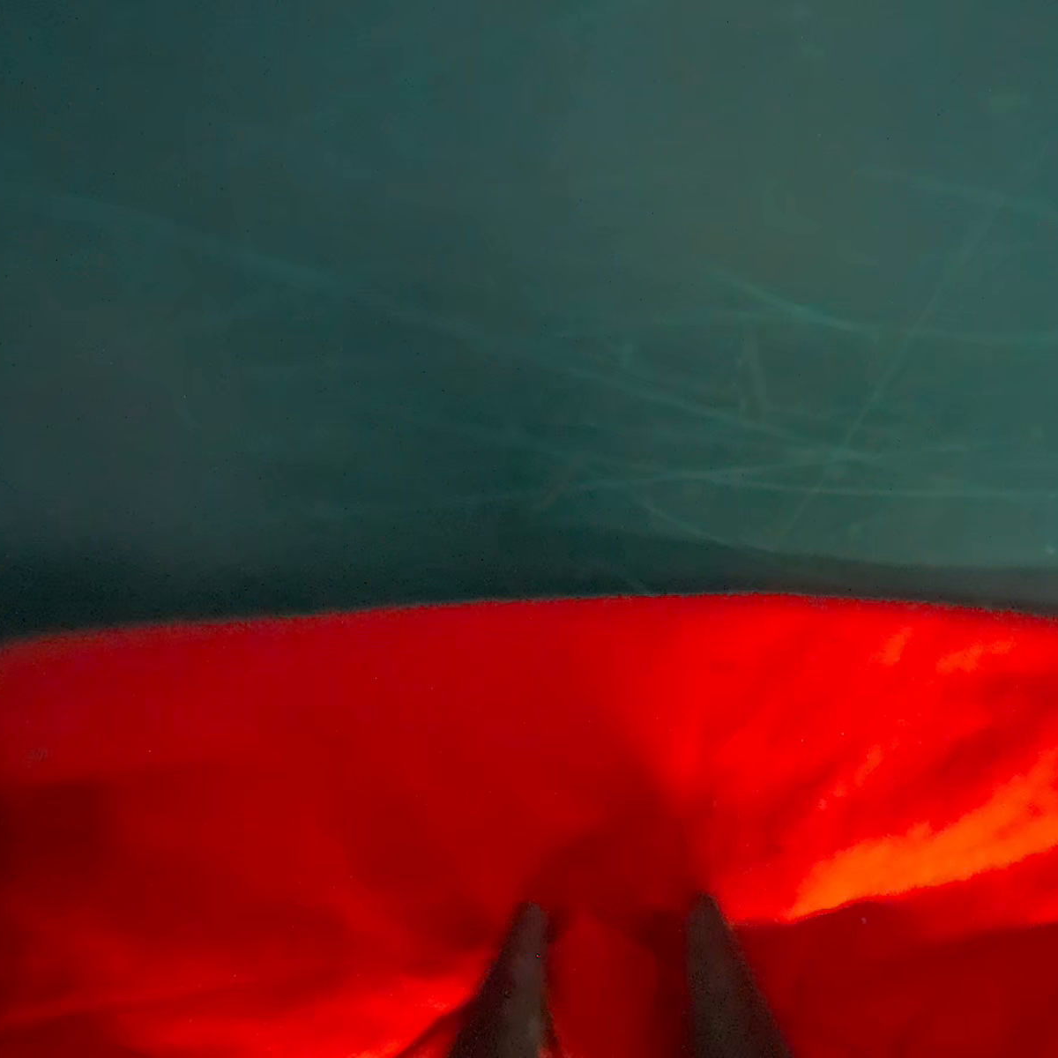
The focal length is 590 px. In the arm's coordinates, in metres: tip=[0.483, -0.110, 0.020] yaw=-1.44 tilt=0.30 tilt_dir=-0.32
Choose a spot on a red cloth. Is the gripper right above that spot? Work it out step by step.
Red cloth: pixel (1027, 835)
Where the gripper would land: (613, 887)
Gap right in the picture ≈ 0.069 m
Gap up in the picture ≈ 0.004 m
Picture right, in the arm's axes = (cos(yaw), sin(yaw)) = (cos(-1.44), sin(-1.44)) = (0.130, -0.991)
Picture up, in the arm's axes = (-sin(yaw), cos(yaw)) = (0.991, 0.130)
Move = gap right × picture right + gap up × picture up = 0.069 × (0.130, -0.991) + 0.004 × (0.991, 0.130) = (0.013, -0.068) m
Goal = tip + move = (0.483, -0.110) + (0.013, -0.068) = (0.496, -0.178) m
Length of the move = √(0.013² + (-0.068)²) = 0.069 m
Lined up (within 0.02 m)? 0.069 ≥ 0.02, so no
